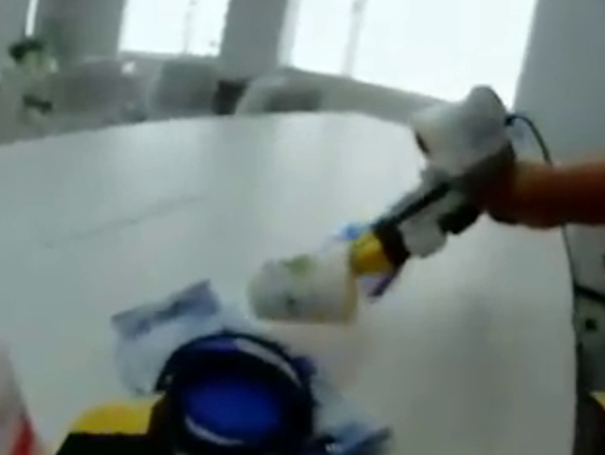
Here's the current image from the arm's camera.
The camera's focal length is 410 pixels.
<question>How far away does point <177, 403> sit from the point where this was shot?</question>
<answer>About 10.0 in</answer>
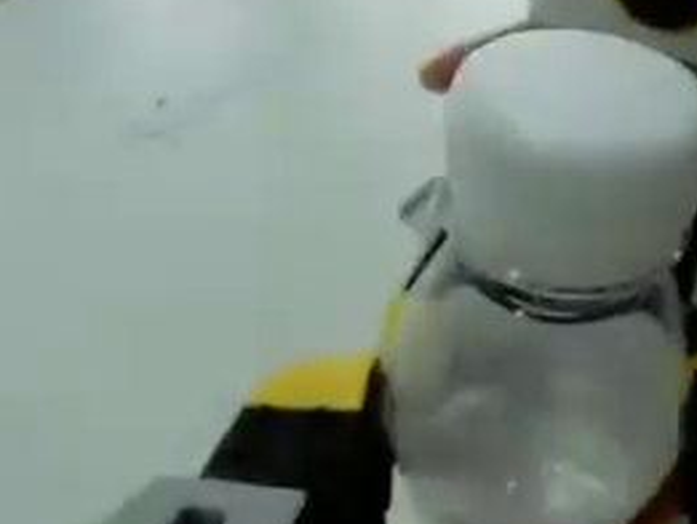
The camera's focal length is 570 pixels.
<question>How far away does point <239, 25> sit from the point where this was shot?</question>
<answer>About 20.6 in</answer>
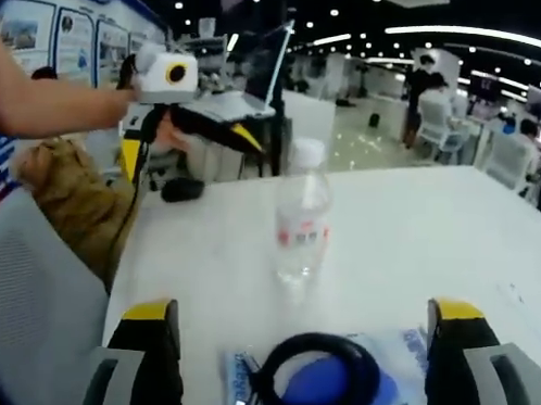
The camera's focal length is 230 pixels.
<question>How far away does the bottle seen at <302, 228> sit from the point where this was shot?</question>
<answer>About 8.9 in</answer>
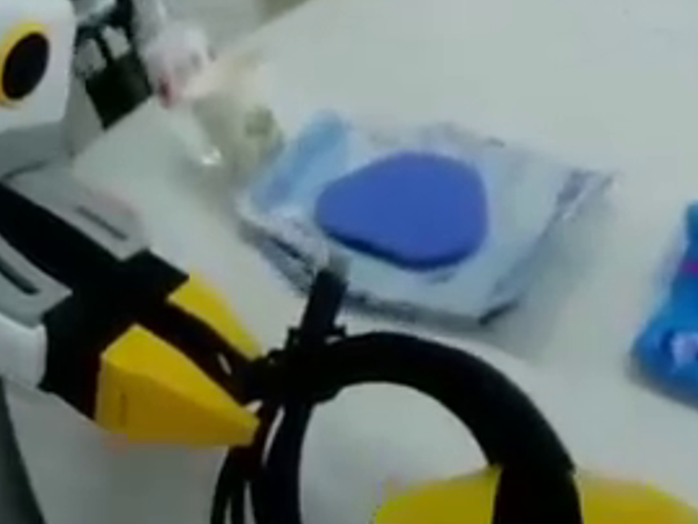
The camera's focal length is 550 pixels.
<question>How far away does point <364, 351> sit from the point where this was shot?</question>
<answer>About 6.1 in</answer>
